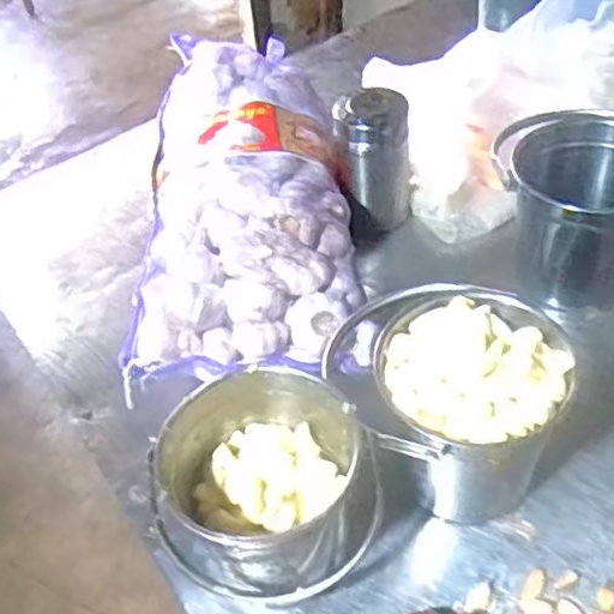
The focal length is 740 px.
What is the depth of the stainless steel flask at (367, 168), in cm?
78.3
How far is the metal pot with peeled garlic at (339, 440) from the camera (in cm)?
54.1
